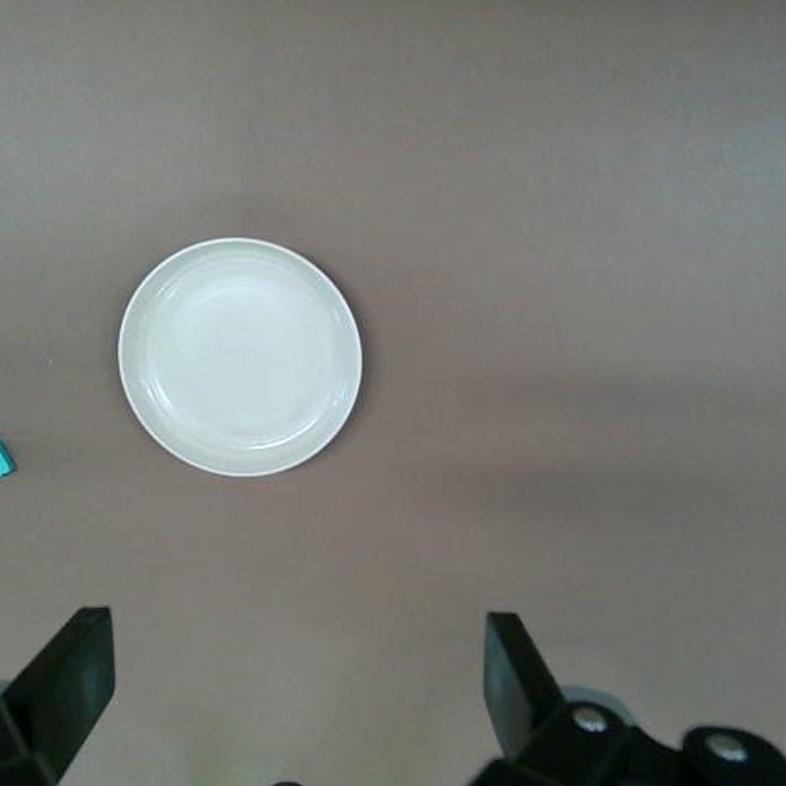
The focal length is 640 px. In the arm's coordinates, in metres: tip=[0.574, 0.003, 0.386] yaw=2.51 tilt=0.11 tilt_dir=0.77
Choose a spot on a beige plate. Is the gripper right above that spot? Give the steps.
Beige plate: pixel (241, 356)
Going straight down, the gripper lands at: (336, 367)
Error right in the image ≈ -0.080 m
Error up in the image ≈ 0.010 m
Image right, in the arm's axes = (cos(yaw), sin(yaw)) = (cos(2.51), sin(2.51)) = (-0.807, 0.590)
Image up, in the arm's axes = (-sin(yaw), cos(yaw)) = (-0.590, -0.807)
Move = error right * image right + error up * image up = -0.080 * (-0.807, 0.590) + 0.010 * (-0.590, -0.807) = (0.059, -0.055) m
Goal = tip + move = (0.574, 0.003) + (0.059, -0.055) = (0.633, -0.052) m
Length of the move = sqrt(0.059^2 + (-0.055)^2) = 0.081 m
Lined up (within 0.02 m)? 0.081 >= 0.02, so no
